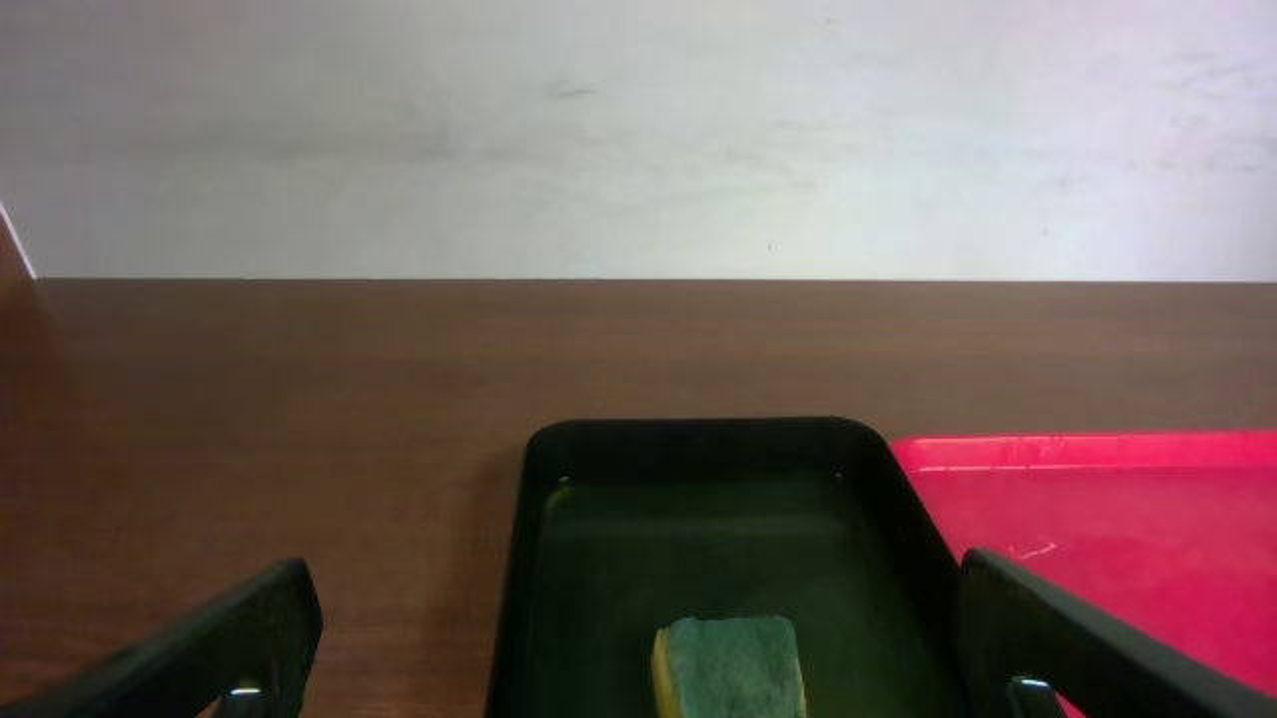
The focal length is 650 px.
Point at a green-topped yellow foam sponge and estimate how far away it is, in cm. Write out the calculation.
Pixel: (725, 661)
Opposite edges: (653, 667), (799, 667)
Size in pixels = 799 − 653 = 146 px
Actual size ≈ 5.3 cm
Distance from the camera = focal length × actual size / size in pixels = 650 × 5.3 / 146 = 23.6 cm
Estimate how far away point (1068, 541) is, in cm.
33.1
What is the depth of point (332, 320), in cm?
53.6
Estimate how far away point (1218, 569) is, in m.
0.318
